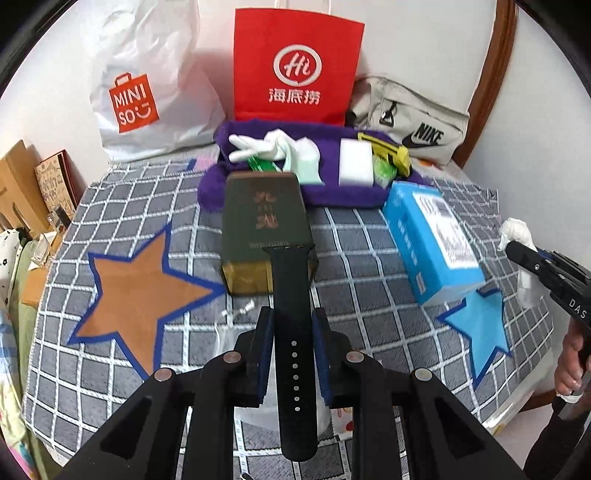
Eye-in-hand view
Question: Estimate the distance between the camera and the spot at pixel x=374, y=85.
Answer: 35 cm

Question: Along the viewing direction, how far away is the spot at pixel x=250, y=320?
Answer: 20 cm

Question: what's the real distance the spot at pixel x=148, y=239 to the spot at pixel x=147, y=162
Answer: 19 cm

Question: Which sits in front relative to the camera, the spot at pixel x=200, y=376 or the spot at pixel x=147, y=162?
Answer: The spot at pixel x=200, y=376

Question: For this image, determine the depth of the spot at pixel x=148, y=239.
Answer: 24 cm

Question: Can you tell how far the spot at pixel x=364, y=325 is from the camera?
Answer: 21 cm

